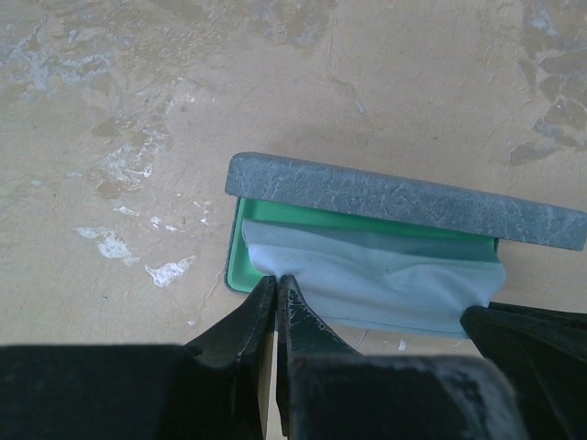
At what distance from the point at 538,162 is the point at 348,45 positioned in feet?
0.49

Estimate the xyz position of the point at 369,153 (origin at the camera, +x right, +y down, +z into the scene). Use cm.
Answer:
(4.6, -4.5, 23.0)

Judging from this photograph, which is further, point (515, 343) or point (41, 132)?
point (41, 132)

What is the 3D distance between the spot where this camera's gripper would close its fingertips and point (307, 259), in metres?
0.02

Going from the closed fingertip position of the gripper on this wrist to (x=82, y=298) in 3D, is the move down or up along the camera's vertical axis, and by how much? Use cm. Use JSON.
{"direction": "down", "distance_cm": 2.2}

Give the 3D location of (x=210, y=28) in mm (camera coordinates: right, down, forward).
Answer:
(-55, -123, 224)

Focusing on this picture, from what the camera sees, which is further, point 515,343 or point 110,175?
point 110,175

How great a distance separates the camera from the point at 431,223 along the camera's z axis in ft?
0.48

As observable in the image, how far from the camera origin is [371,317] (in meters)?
0.17

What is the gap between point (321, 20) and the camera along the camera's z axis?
0.23m

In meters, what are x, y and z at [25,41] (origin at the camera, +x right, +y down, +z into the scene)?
(-0.167, -0.111, 0.217)

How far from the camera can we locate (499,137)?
236 millimetres

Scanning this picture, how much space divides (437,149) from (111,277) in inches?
8.79

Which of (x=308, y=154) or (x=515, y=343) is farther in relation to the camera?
(x=308, y=154)

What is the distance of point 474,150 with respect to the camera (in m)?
0.23

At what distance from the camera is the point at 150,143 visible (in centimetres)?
22.1

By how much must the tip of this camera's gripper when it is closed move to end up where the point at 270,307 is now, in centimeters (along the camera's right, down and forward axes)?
(0.0, 0.1, -4.0)

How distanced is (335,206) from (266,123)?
0.344ft

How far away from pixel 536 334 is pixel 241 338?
11.4 centimetres

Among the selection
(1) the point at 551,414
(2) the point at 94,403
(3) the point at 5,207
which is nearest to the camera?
(2) the point at 94,403

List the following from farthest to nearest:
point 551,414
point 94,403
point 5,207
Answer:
1. point 5,207
2. point 551,414
3. point 94,403

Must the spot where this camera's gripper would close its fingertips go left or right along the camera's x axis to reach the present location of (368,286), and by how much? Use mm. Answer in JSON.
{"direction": "right", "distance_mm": 40}

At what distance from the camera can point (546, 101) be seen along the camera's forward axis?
0.780ft

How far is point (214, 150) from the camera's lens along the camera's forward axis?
22.4 centimetres

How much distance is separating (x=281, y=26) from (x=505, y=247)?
8.14 inches

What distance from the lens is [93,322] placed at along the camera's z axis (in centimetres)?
21.9

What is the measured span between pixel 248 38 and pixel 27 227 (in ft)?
0.59
